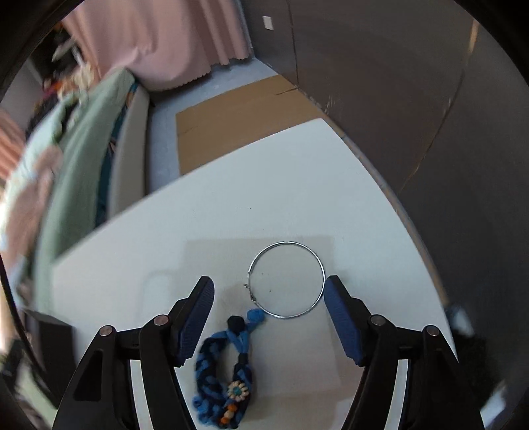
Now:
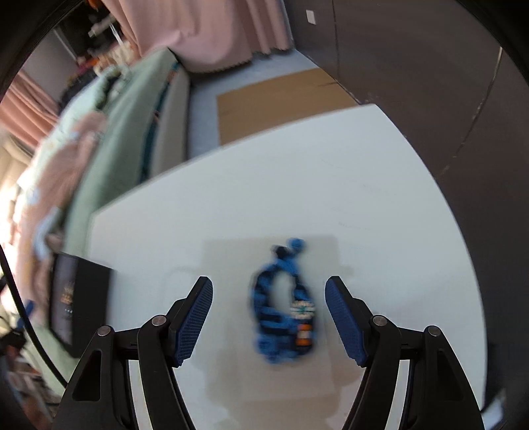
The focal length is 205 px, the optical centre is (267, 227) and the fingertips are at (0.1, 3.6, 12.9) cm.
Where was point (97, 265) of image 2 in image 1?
[58, 326]
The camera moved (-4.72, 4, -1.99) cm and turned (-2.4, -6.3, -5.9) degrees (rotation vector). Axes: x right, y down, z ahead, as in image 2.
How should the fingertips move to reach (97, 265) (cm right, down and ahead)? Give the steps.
Match in image 1: (58, 326)
Lens distortion: too large to triangulate
Depth by eye ≈ 16.5 cm
Right of the camera ≈ -18.9 cm
Down from the camera ≈ 4.2 cm
Offset = (right, down, depth) - fingertips = (-18.9, 4.2, 16.5) - (0.1, 3.6, 12.9) = (-19.0, 0.6, 3.6) cm
Between the fingers? no
